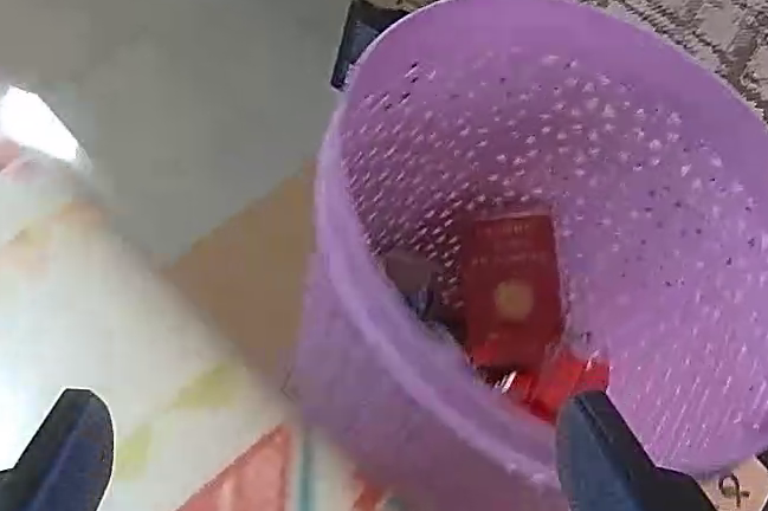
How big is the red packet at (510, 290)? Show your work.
Actual span ≈ 8.5 cm
Opposite edges: (504, 216), (518, 368)
Span in pixels = √((518 - 504)² + (368 - 216)²) = 153 px
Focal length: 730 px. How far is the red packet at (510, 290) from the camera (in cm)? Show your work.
Depth = focal length · actual span / span in pixels = 730 · 8.5 / 153 = 40.6 cm
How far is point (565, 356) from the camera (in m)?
0.389
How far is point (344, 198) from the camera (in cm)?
21.3
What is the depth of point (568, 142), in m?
0.362
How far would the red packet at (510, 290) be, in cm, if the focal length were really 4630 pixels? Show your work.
Depth = focal length · actual span / span in pixels = 4630 · 8.5 / 153 = 257.2 cm
